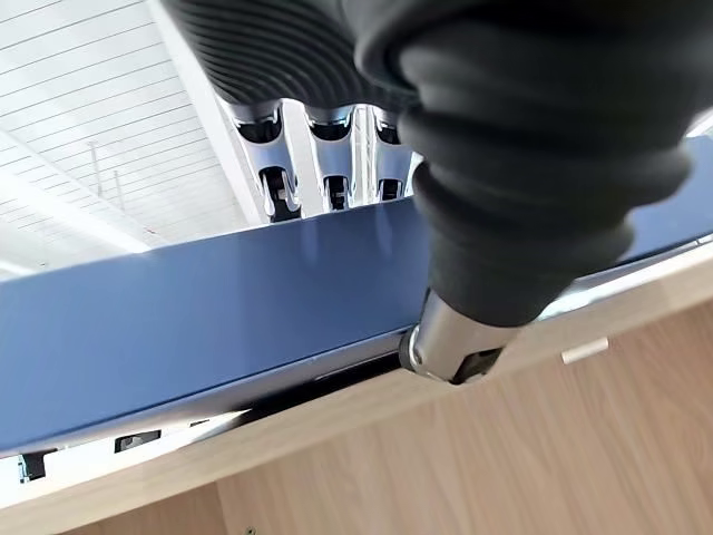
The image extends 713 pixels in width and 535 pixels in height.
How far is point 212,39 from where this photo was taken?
2.72 inches

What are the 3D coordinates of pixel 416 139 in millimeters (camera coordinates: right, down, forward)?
(8, -24, 58)

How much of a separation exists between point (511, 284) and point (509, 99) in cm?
3.2

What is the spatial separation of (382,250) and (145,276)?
0.078 meters

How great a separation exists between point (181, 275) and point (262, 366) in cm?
4.3

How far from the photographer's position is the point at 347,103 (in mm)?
94

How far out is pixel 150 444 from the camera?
0.146 metres

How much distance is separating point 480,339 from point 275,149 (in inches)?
3.48

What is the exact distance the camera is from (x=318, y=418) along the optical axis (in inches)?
5.92

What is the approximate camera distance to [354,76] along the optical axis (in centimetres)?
8.1

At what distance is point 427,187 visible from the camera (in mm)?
62

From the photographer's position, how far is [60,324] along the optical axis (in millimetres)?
103

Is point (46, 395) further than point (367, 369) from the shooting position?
No

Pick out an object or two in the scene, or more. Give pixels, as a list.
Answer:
- small pale tag [585,350]

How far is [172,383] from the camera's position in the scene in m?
0.096

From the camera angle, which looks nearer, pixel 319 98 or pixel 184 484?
pixel 319 98

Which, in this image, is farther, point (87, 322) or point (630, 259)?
point (630, 259)

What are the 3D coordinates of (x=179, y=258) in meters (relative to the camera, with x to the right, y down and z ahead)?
(-0.063, -0.010, 0.119)
